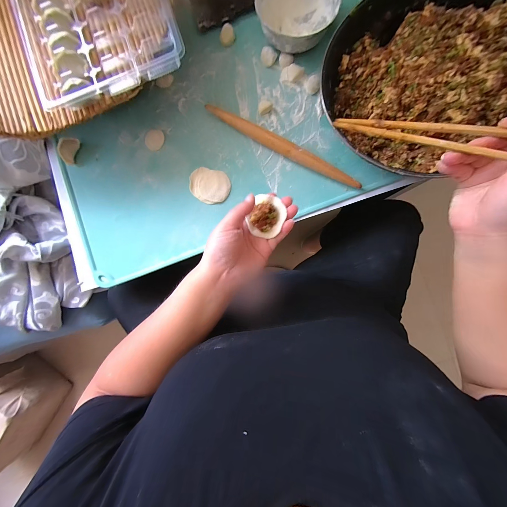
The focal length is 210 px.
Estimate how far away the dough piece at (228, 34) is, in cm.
42.3
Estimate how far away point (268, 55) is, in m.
0.409
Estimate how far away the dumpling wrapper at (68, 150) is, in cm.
42.6
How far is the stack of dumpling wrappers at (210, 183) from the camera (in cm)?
41.4
